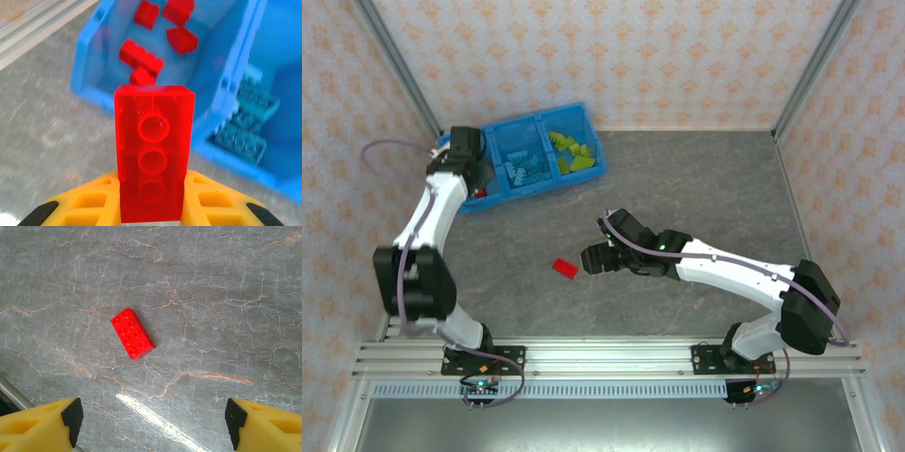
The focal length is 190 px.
In camera coordinates, the grey table at (227,297) has a depth of 22.1 cm.
How much farther the point at (29,356) is than the point at (199,411) from the camera: 10.9 cm.
From where the picture was taken, the loose red brick at (132,333) is about 23.5 cm away.
Between the point at (76,296) and the point at (275,339), the one lying at greater depth is the point at (76,296).
The segment joining the loose red brick at (132,333) and the grey table at (227,297) has a length of 12.4 cm.
The depth of the point at (31,378) exceeds that of the point at (193,261) by 7.1 cm.
